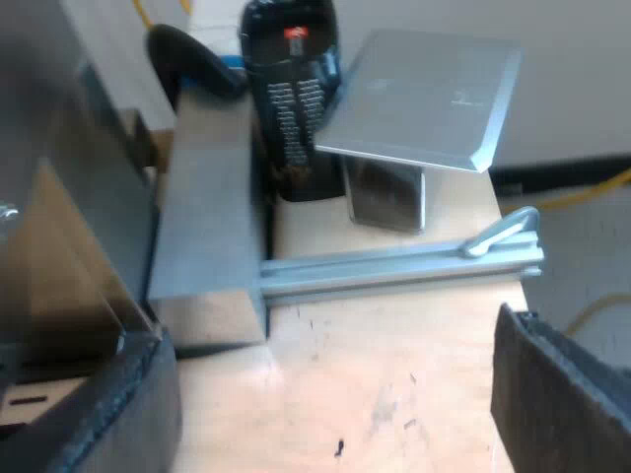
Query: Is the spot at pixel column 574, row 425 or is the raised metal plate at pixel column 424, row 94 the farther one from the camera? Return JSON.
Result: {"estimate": "raised metal plate at pixel column 424, row 94"}
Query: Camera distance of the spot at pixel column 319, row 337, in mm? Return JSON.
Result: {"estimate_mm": 535}
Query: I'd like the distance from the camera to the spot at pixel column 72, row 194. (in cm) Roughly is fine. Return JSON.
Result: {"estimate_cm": 39}
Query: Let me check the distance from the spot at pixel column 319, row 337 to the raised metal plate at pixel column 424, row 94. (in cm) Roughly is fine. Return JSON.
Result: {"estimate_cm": 23}
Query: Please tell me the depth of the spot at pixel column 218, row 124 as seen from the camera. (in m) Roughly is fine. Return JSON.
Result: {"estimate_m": 0.62}
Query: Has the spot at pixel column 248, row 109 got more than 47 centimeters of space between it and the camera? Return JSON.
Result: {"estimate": true}
